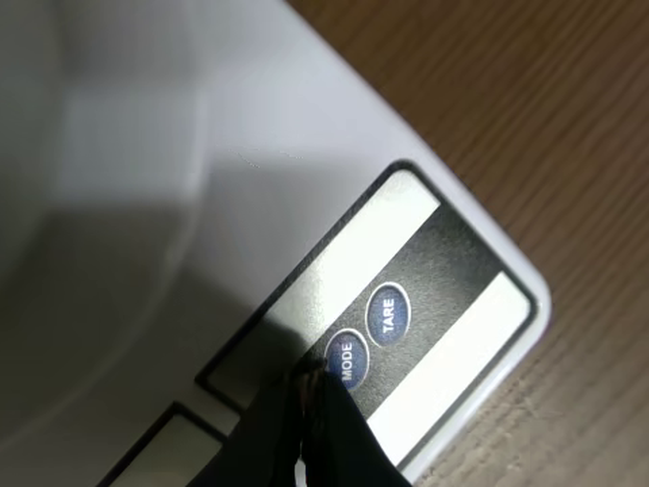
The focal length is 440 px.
If you stretched a string from point (202, 232) straight to point (30, 376), how long would it be, in inches? Digits only. 1.8
Determine whether point (634, 291) is positioned farther from the camera than point (468, 353). yes
From this vantage point, how far off is point (202, 232), in inches? Digits only. 3.6
Work out how far point (257, 369) is from the camera's viewpoint. Report lengths in inches. Digits only. 3.8
Depth of point (394, 217) from the viewer, in inches? Digits only. 4.0
How far back from the lens is point (53, 244), in inches? Digits only. 3.3
In this picture, how far from the camera is point (30, 376), in inches? Digits only. 3.4
